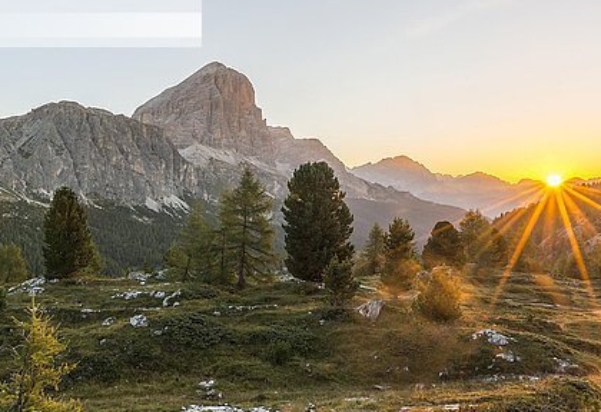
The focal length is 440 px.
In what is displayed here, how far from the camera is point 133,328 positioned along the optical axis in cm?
3042

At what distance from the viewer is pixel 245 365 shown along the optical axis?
88.1ft

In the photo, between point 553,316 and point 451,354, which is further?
point 553,316

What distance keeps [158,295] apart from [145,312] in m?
4.88

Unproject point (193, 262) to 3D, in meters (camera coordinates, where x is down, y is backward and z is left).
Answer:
(7.21, -55.12, 13.43)

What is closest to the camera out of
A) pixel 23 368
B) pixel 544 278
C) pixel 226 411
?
pixel 23 368

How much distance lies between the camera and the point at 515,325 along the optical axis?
33.6 metres

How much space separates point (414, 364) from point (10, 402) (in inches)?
876

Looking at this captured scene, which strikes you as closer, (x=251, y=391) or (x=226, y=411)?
(x=226, y=411)

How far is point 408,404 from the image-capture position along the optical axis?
802 inches

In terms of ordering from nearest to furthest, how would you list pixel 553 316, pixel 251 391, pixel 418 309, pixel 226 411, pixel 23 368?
pixel 23 368 < pixel 226 411 < pixel 251 391 < pixel 418 309 < pixel 553 316

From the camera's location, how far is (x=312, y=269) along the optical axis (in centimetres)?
4602

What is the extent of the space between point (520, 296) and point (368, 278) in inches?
792

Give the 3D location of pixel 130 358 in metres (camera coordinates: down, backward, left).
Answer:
(9.54, -26.88, 10.59)

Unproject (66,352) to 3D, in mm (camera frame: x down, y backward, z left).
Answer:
(9208, -26871, 14643)

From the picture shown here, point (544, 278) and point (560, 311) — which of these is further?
point (544, 278)

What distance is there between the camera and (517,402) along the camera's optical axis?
59.6 feet

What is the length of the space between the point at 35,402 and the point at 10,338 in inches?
982

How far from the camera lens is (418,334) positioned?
2981 centimetres

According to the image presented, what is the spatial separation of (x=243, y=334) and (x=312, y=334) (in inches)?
190

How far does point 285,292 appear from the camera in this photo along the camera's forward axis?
144 ft

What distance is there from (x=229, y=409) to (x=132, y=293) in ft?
79.3

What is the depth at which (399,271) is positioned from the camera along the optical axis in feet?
154
